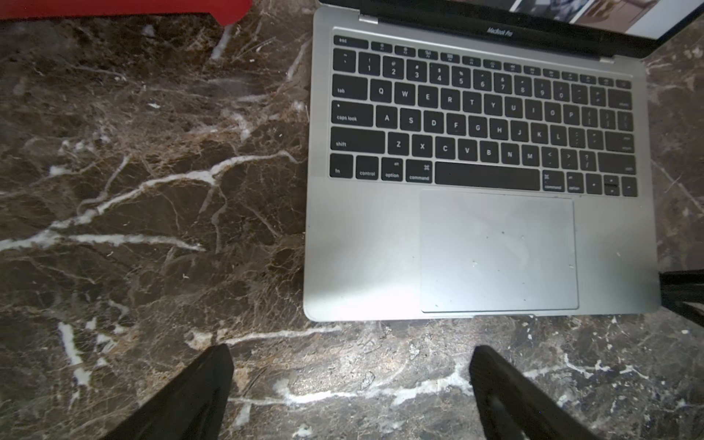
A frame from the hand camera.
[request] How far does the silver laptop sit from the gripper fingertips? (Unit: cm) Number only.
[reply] 16.1
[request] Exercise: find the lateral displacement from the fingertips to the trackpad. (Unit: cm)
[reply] right by 11.6
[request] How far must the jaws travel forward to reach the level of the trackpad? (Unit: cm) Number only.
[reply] 10.1
